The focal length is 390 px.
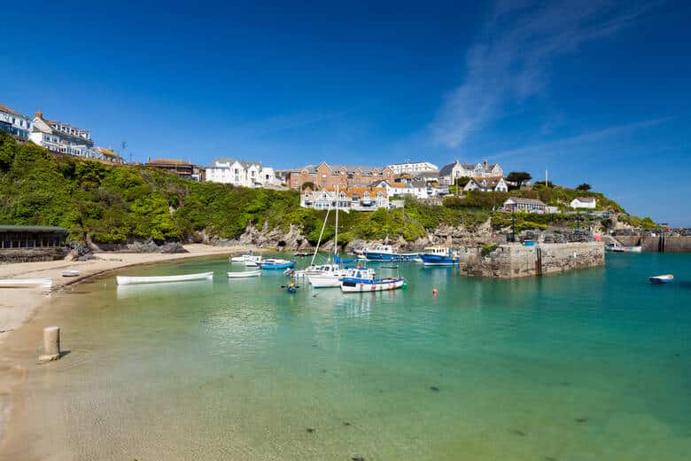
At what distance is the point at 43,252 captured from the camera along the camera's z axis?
143 ft

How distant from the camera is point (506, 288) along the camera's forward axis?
110ft

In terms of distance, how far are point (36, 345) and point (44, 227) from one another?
35056 millimetres

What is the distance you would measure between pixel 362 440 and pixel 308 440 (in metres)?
1.38

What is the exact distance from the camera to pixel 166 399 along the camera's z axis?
39.5 ft

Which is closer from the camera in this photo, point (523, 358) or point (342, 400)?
point (342, 400)

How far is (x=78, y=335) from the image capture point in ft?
61.0

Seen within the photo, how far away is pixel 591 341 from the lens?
1878cm

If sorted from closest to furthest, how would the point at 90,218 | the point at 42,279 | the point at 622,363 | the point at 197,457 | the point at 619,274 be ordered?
the point at 197,457 < the point at 622,363 < the point at 42,279 < the point at 619,274 < the point at 90,218

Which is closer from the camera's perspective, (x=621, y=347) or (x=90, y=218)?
(x=621, y=347)

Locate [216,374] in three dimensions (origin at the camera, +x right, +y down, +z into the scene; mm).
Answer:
(-4666, 5211, 14133)

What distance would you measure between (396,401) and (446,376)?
9.58 ft

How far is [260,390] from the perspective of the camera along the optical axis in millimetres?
12789

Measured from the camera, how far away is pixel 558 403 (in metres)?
12.1

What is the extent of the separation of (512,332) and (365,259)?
3491cm

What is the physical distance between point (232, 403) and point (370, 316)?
42.7 feet

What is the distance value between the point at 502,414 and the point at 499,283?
2678 cm

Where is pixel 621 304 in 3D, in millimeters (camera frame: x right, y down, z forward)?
(19726, 5288, 27906)

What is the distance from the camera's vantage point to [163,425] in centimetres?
1053

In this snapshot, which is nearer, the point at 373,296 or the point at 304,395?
the point at 304,395

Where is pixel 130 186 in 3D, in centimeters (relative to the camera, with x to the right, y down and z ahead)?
(-3907, -798, 7100)

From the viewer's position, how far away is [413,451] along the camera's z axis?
31.3 ft

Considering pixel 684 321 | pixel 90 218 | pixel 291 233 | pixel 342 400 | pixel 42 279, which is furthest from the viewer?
pixel 291 233
